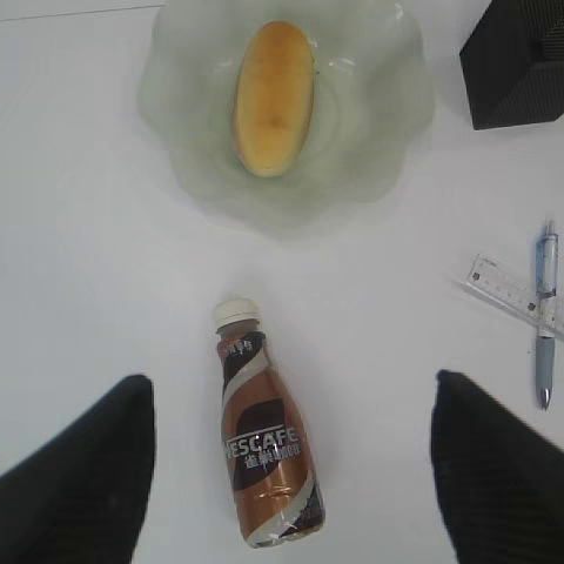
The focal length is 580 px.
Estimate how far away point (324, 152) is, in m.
0.478
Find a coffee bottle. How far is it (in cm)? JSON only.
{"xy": [267, 442], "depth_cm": 38.0}
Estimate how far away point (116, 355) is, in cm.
44.2
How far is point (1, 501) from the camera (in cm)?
7.5
